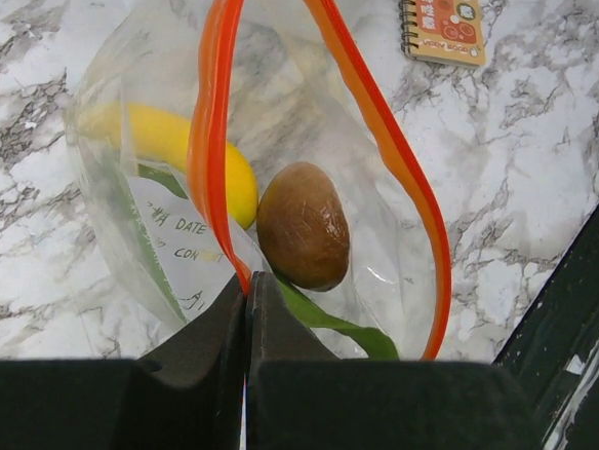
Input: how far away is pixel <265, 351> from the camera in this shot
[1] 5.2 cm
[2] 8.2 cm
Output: 2
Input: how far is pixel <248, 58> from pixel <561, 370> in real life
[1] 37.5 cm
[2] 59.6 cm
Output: 1
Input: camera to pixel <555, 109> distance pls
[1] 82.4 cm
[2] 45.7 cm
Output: 2
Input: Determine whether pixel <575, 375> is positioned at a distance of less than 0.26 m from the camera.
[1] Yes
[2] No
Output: 2
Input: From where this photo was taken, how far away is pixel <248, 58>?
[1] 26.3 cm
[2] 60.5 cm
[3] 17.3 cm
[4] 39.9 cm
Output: 4
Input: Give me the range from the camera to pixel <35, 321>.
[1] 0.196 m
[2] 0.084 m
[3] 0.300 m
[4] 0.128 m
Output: 3
